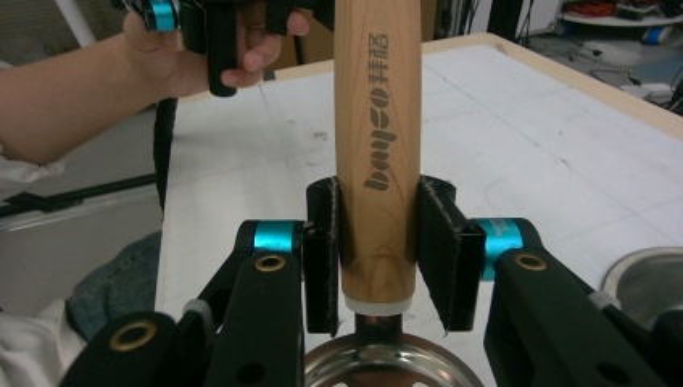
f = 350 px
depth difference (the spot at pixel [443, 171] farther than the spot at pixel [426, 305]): 10.6 centimeters
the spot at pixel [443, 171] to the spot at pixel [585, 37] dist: 266.7 centimeters
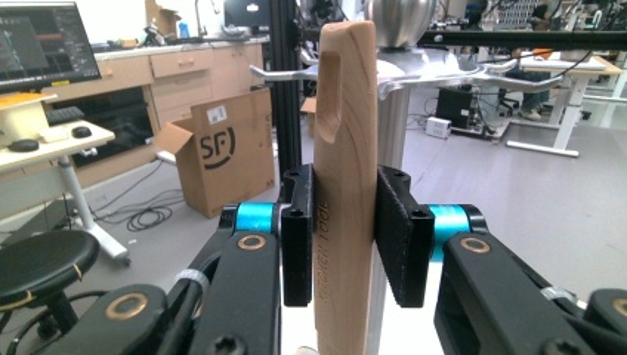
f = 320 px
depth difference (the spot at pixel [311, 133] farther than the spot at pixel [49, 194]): 155.9 centimeters
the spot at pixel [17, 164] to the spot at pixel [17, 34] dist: 56.1 centimeters
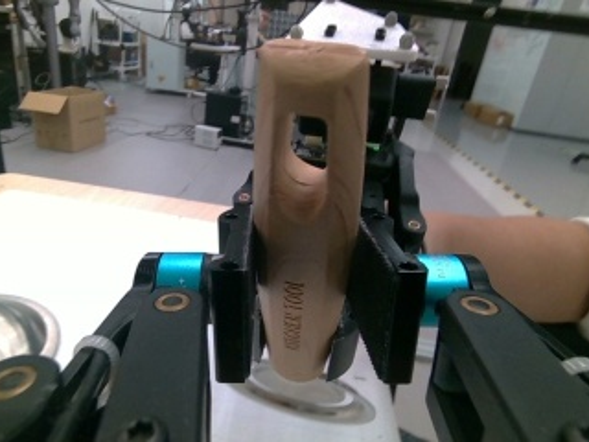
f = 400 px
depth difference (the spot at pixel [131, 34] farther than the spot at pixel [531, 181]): 110.5 centimeters
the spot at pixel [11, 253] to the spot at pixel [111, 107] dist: 345.8 centimeters
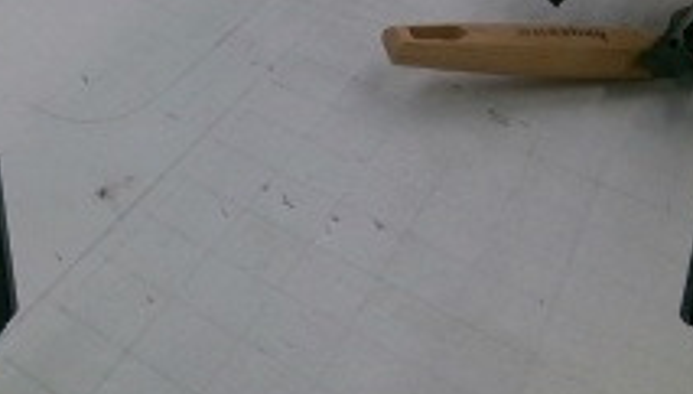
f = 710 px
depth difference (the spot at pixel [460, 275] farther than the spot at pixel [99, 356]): 3.5 centimeters
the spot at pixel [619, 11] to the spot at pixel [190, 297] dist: 24.5 centimeters
